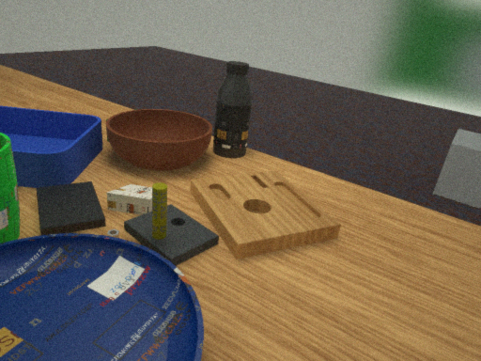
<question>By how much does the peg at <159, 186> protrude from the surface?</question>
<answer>approximately 2 inches</answer>
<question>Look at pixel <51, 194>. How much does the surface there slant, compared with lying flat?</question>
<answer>approximately 0°</answer>
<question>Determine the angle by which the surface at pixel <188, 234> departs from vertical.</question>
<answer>approximately 90°</answer>
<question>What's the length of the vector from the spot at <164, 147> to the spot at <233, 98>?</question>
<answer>approximately 5 inches</answer>
